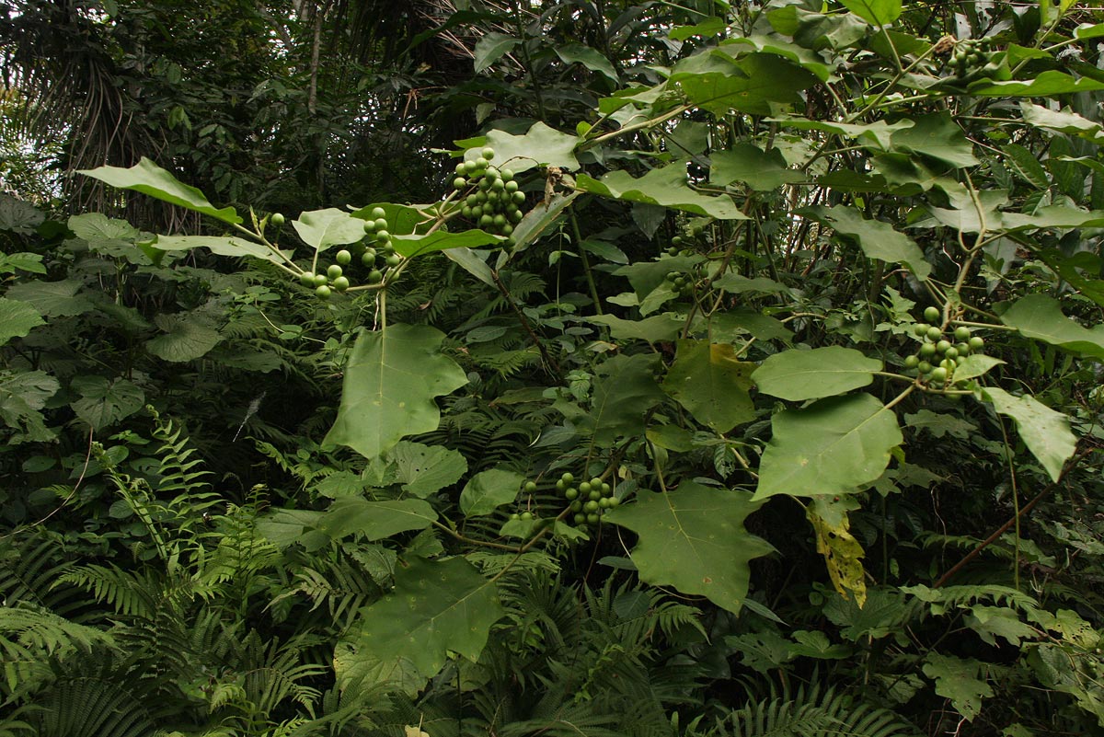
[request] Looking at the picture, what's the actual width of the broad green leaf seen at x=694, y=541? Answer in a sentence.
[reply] My estimate is 17.2 cm.
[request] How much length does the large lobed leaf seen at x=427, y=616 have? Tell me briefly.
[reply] Roughly 22.0 cm at its longest.
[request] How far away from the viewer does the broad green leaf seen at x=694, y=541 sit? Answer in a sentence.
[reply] Its depth is about 102.3 cm.
